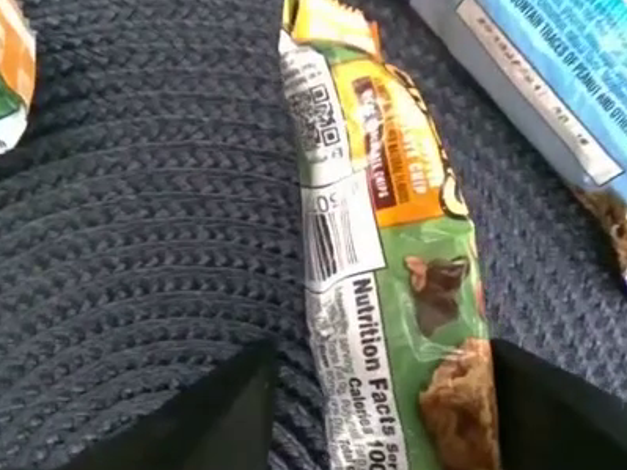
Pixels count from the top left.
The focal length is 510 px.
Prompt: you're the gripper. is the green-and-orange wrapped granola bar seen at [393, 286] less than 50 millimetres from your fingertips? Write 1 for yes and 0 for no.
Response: 1

